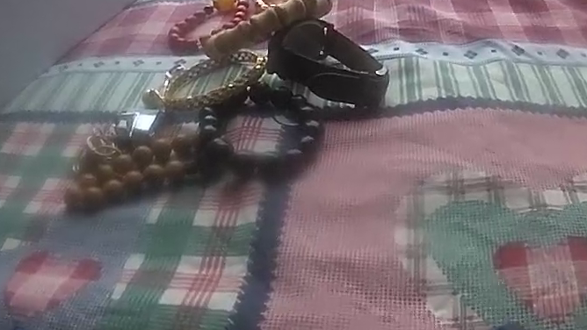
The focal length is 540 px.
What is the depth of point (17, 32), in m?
0.36
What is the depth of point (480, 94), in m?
0.28
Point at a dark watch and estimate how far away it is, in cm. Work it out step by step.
Pixel: (312, 55)
Edges: (275, 35), (385, 91)
Span in the image = sqrt((385 - 275)^2 + (91 - 35)^2) = 123 px
Actual span ≈ 7.1 cm
Distance = focal length * actual span / span in the image = 540 * 7.1 / 123 = 31.2 cm
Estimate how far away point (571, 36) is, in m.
0.32
